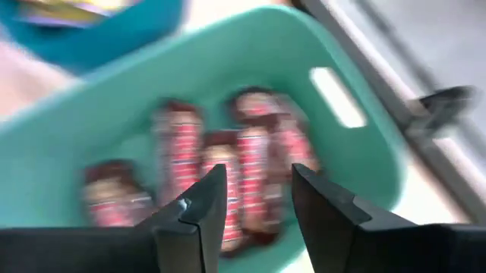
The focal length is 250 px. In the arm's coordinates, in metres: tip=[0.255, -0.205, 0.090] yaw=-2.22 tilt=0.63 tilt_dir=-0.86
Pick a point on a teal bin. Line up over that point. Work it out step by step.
Teal bin: pixel (262, 48)
Where the gripper would land: (243, 185)
Error right in the image ≈ 0.010 m
Error up in the image ≈ 0.092 m
Image right, in the arm's axes = (cos(yaw), sin(yaw)) = (cos(-2.22), sin(-2.22)) = (-0.605, -0.797)
Image up, in the arm's axes = (-sin(yaw), cos(yaw)) = (0.797, -0.605)
Move = error right × image right + error up × image up = 0.010 × (-0.605, -0.797) + 0.092 × (0.797, -0.605) = (0.067, -0.064) m
Goal = tip + move = (0.255, -0.205) + (0.067, -0.064) = (0.322, -0.269) m
Distance to move = √(0.067² + (-0.064)²) = 0.093 m
Lined up already (within 0.02 m)? 0.093 ≥ 0.02, so no
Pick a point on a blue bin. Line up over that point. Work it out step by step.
Blue bin: pixel (78, 49)
Where the gripper would land: (243, 185)
Error right in the image ≈ -0.107 m
Error up in the image ≈ 0.080 m
Image right, in the arm's axes = (cos(yaw), sin(yaw)) = (cos(-2.22), sin(-2.22)) = (-0.605, -0.797)
Image up, in the arm's axes = (-sin(yaw), cos(yaw)) = (0.797, -0.605)
Move = error right × image right + error up × image up = -0.107 × (-0.605, -0.797) + 0.080 × (0.797, -0.605) = (0.128, 0.037) m
Goal = tip + move = (0.255, -0.205) + (0.128, 0.037) = (0.383, -0.168) m
Distance to move = √(0.128² + 0.037²) = 0.133 m
Lined up already (within 0.02 m)? 0.133 ≥ 0.02, so no
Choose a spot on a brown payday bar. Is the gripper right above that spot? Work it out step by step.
Brown payday bar: pixel (120, 204)
Where the gripper would land: (243, 185)
Error right in the image ≈ -0.080 m
Error up in the image ≈ -0.013 m
Image right, in the arm's axes = (cos(yaw), sin(yaw)) = (cos(-2.22), sin(-2.22)) = (-0.605, -0.797)
Image up, in the arm's axes = (-sin(yaw), cos(yaw)) = (0.797, -0.605)
Move = error right × image right + error up × image up = -0.080 × (-0.605, -0.797) + (-0.013) × (0.797, -0.605) = (0.038, 0.072) m
Goal = tip + move = (0.255, -0.205) + (0.038, 0.072) = (0.293, -0.133) m
Distance to move = √(0.038² + 0.072²) = 0.081 m
Lined up (within 0.02 m)? 0.081 ≥ 0.02, so no
